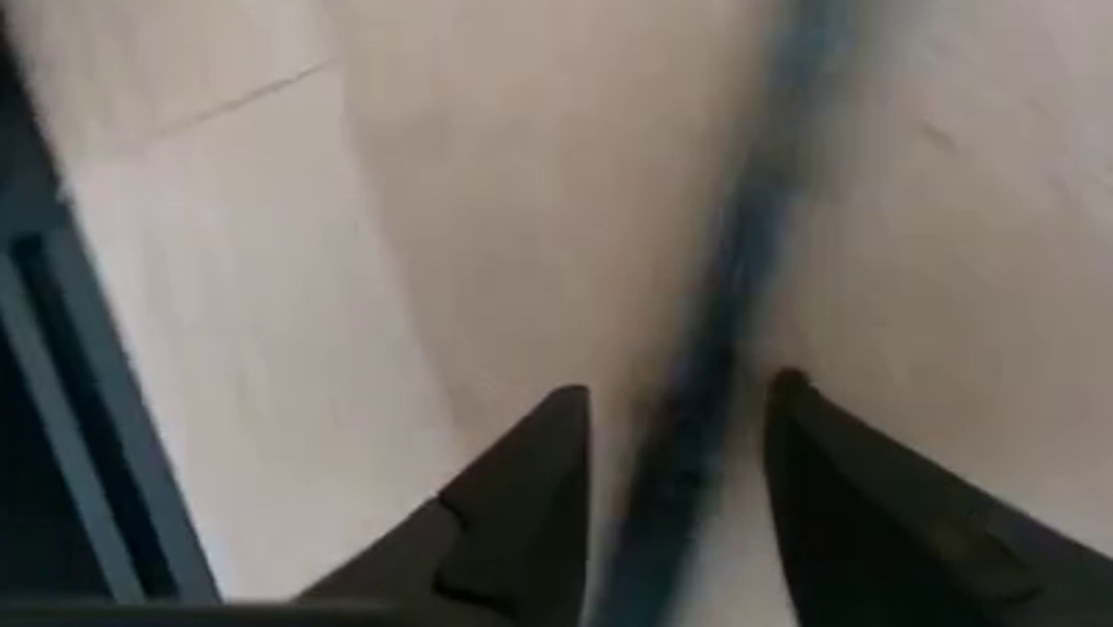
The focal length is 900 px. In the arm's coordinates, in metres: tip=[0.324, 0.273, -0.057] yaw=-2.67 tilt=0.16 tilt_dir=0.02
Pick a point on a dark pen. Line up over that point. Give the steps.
Dark pen: pixel (767, 209)
Spot straight below the gripper: (680, 395)
Offset right in the picture ≈ 0.009 m
Offset up in the picture ≈ 0.025 m
Picture right, in the arm's axes = (cos(yaw), sin(yaw)) = (cos(-2.67), sin(-2.67)) = (-0.891, -0.454)
Picture up, in the arm's axes = (-sin(yaw), cos(yaw)) = (0.454, -0.891)
Move = offset right · picture right + offset up · picture up = 0.009 · (-0.891, -0.454) + 0.025 · (0.454, -0.891) = (0.003, -0.026) m
Goal = tip + move = (0.324, 0.273) + (0.003, -0.026) = (0.327, 0.247) m
Length of the move = √(0.003² + (-0.026)²) = 0.026 m
Lined up before moving (within 0.02 m)? 0.026 ≥ 0.02, so no
